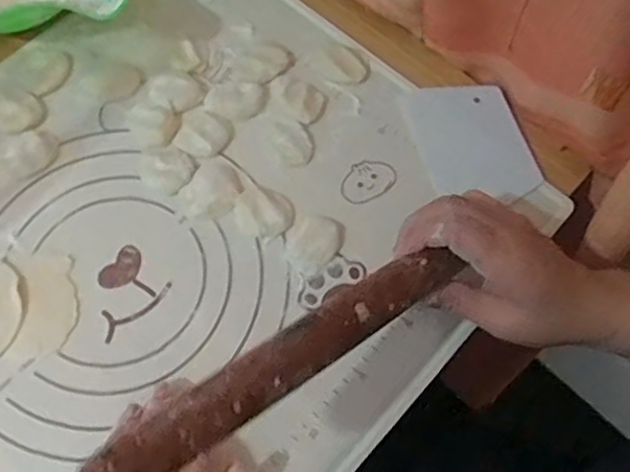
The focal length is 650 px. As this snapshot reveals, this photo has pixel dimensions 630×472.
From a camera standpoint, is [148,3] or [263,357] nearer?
[263,357]

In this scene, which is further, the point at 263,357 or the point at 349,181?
the point at 349,181

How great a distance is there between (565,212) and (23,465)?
15.67 inches

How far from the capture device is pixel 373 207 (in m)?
0.472

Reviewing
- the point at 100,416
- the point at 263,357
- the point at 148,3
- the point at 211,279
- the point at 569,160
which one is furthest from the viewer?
the point at 148,3

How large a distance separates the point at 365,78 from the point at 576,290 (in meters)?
0.238

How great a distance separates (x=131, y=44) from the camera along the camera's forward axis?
524mm

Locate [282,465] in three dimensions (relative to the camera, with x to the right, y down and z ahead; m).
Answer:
(-0.020, 0.140, 0.399)

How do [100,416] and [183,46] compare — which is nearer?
[100,416]

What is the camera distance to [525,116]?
1.655 feet

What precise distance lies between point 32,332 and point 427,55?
0.361 meters

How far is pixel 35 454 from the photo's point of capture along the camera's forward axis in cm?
39.9

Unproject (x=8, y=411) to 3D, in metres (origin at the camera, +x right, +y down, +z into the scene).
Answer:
(-0.190, 0.110, 0.408)

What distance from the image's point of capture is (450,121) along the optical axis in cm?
50.4

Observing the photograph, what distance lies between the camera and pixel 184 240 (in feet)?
1.500

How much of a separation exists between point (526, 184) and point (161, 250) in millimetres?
267

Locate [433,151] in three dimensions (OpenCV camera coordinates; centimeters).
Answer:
(9.0, -6.4, 49.5)

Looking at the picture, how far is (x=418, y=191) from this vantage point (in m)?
0.479

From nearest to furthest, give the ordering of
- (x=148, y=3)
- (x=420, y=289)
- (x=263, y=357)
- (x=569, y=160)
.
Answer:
1. (x=263, y=357)
2. (x=420, y=289)
3. (x=569, y=160)
4. (x=148, y=3)

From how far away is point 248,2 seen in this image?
0.548 meters

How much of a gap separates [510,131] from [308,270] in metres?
0.196

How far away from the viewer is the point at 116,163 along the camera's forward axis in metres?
0.479

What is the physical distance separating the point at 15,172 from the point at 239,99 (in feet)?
0.562
